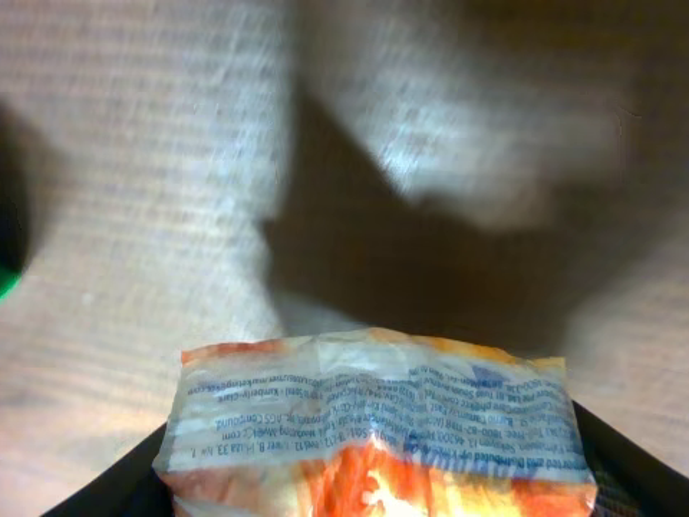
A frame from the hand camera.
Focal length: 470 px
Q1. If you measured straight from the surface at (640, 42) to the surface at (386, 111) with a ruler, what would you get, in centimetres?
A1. Roughly 3.7 cm.

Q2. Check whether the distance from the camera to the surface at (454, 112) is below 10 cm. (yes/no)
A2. yes

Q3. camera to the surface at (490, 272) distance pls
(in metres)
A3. The depth is 0.092 m.

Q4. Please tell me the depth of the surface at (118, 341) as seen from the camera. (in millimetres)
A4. Somewhere near 131 mm.

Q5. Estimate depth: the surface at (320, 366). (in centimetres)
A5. Close to 7.6 cm.

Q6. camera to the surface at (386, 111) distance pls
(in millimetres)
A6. Its depth is about 75 mm.

